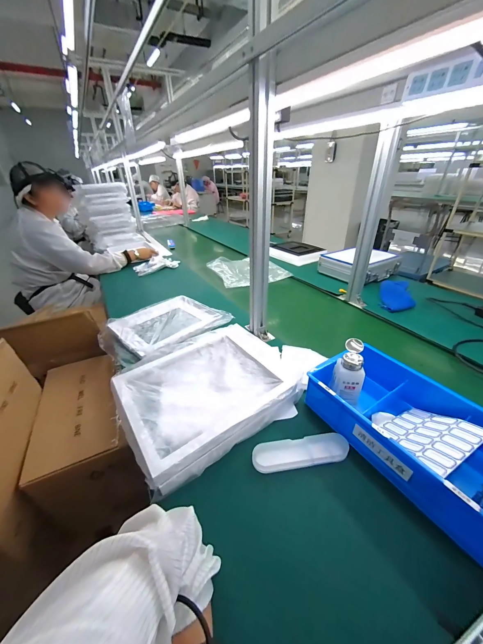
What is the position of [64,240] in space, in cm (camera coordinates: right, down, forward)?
(-88.2, -40.6, 123.0)

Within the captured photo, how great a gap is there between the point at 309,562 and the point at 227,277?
993 millimetres

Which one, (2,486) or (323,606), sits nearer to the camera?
(323,606)

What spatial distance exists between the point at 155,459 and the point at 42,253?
1.323 meters

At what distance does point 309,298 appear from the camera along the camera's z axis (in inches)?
42.34

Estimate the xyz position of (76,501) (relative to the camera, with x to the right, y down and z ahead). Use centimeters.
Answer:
(-40.3, 43.8, 60.3)

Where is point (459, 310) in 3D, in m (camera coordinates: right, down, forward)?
(0.761, -0.041, 0.863)

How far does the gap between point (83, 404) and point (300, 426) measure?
626 millimetres

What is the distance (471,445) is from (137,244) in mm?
1879

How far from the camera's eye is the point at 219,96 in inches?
43.62

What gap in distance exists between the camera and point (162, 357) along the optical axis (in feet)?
2.035

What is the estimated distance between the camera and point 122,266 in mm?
1361

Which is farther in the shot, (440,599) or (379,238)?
(379,238)

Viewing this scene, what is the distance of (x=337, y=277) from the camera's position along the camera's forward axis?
106.0 cm

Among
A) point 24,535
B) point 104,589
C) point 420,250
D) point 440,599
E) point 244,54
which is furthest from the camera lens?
point 420,250

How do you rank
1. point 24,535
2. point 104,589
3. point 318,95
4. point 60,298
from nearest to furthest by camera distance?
point 104,589, point 24,535, point 318,95, point 60,298

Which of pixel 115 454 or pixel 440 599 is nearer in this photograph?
pixel 440 599

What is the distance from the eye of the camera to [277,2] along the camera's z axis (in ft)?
1.388

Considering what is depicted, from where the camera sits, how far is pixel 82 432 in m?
0.637

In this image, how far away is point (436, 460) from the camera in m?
0.376

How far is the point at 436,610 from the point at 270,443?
272 mm

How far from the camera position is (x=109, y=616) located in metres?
0.193

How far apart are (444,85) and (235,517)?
3.042 ft
